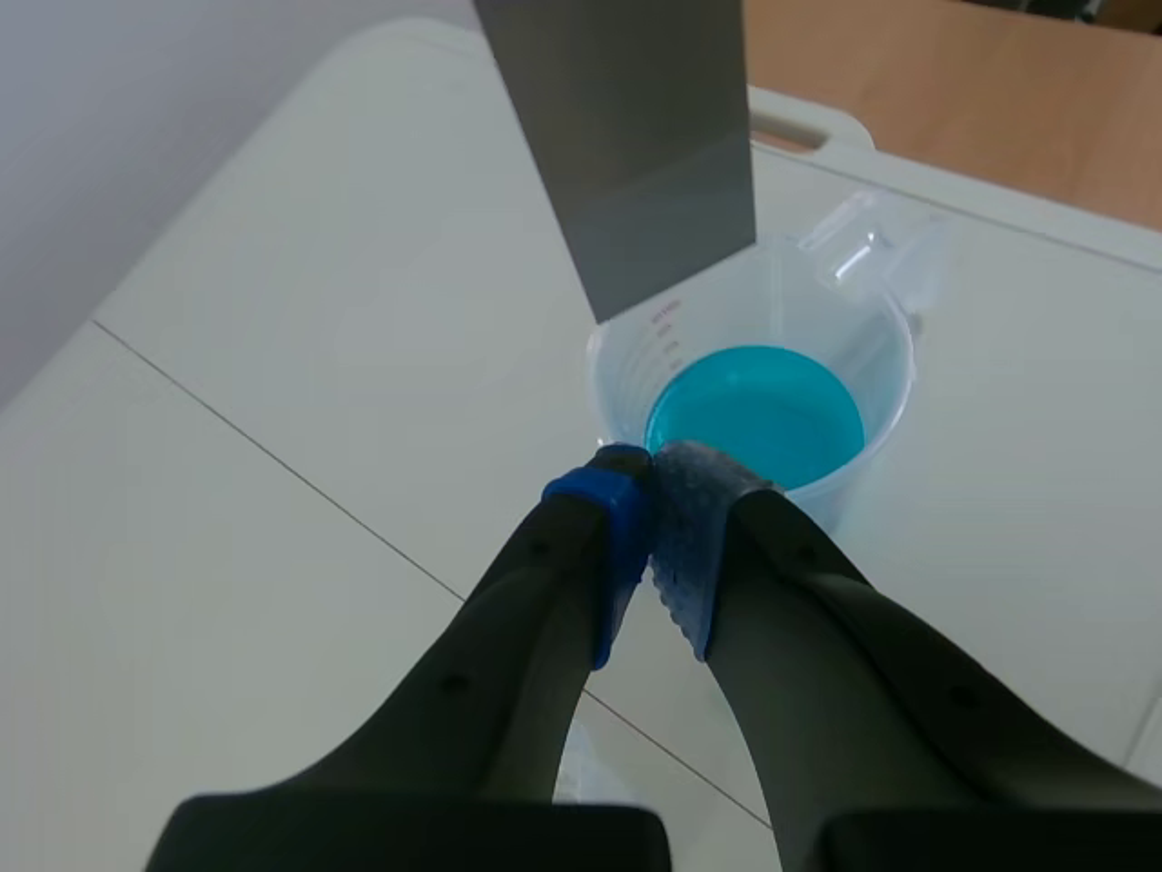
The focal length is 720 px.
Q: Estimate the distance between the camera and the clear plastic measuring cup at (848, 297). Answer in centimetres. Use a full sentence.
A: The camera sees the clear plastic measuring cup at (848, 297) at a depth of 23.1 centimetres.
